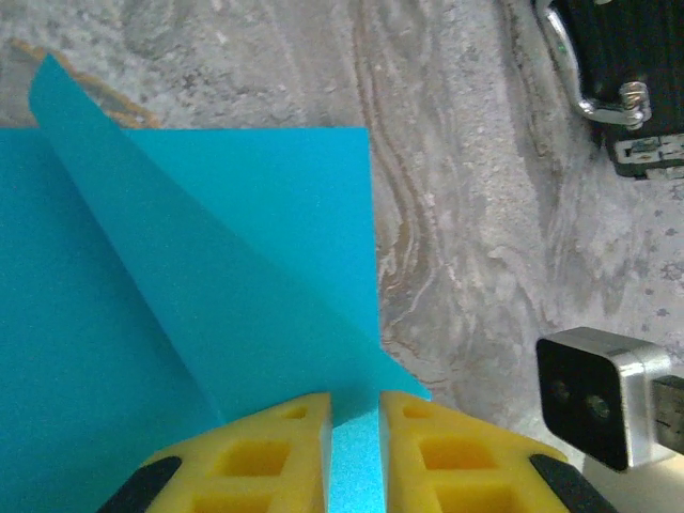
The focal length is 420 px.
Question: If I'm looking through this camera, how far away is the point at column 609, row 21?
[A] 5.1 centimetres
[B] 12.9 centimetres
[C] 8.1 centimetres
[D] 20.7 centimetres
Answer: D

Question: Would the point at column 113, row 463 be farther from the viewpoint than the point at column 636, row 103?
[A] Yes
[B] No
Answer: B

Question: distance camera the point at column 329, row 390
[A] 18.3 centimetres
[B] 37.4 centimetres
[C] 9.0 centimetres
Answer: C

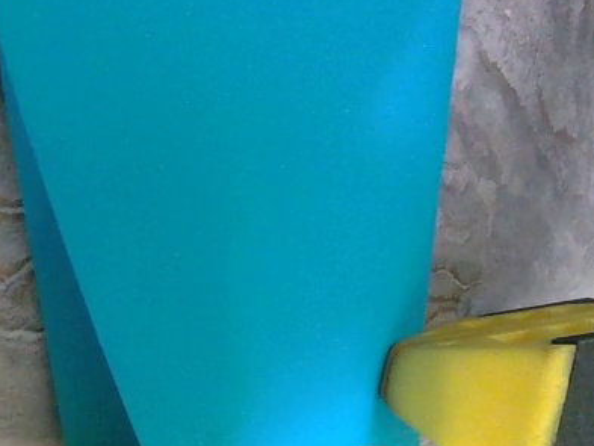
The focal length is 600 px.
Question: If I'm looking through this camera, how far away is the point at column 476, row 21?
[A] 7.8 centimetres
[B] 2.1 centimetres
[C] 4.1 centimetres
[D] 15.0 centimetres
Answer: D

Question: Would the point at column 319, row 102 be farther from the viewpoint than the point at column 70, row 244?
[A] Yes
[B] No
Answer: A

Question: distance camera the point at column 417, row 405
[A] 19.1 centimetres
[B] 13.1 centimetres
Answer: B

